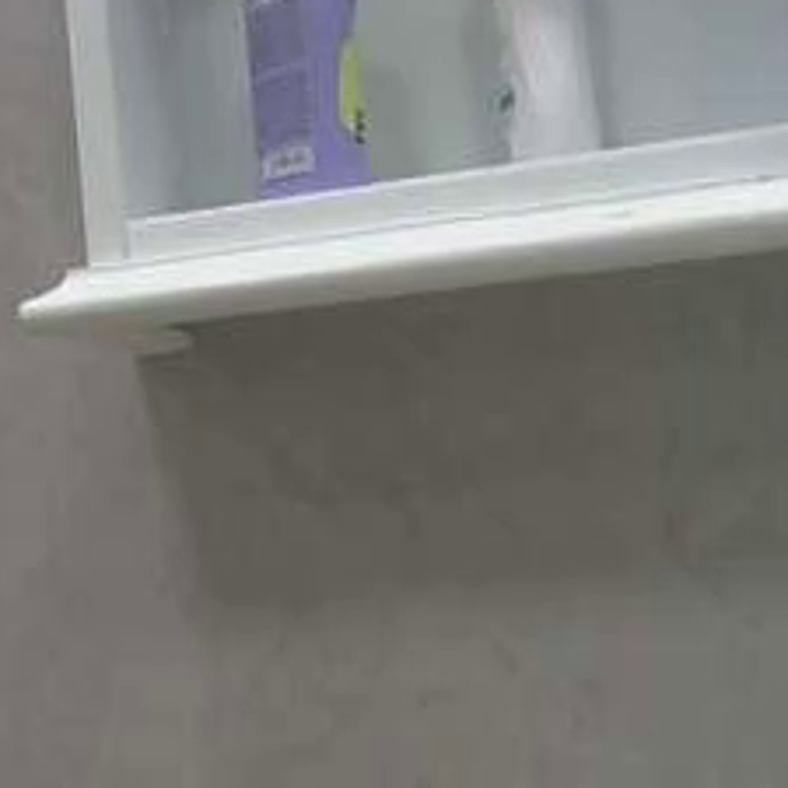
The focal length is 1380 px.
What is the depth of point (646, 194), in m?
0.474
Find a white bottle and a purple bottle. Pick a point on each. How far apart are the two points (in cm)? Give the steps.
White bottle: pixel (548, 110), depth ~ 53.4 cm
Purple bottle: pixel (309, 96), depth ~ 52.1 cm
Gap in the image plane ~ 9.4 cm
Depth gap = 53.4 - 52.1 = 1.3 cm
Straight-line distance = sqrt(gap in the image plane**2 + depth gap**2) = sqrt(9.4**2 + 1.3**2) = 9.5 cm
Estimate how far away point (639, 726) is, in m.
0.591
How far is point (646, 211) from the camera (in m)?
0.466
